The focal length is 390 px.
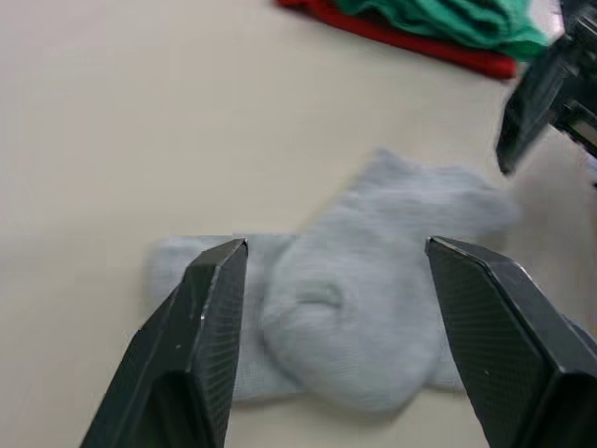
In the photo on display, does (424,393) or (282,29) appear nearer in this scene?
(424,393)

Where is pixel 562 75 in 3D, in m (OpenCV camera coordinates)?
(0.128, -0.072, 0.185)

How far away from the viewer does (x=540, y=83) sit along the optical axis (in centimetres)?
19.0

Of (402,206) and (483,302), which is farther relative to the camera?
(402,206)

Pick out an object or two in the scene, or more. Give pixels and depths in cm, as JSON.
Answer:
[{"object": "socks", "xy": [364, 299], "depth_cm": 17.6}]

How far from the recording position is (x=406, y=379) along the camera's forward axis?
158 millimetres

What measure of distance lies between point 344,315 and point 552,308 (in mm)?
112

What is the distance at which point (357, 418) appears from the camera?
0.147m

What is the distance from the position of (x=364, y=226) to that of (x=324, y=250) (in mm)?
30

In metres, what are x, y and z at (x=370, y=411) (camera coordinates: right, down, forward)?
(0.028, 0.072, 0.149)

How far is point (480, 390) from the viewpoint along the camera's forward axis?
0.072 metres

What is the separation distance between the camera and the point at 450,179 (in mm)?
244

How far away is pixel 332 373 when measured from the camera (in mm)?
155

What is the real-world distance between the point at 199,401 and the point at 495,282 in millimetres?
53

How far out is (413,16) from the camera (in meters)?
0.343

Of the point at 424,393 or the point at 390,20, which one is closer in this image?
the point at 424,393

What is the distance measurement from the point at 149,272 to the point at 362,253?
101mm

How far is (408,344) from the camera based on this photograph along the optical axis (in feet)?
0.548
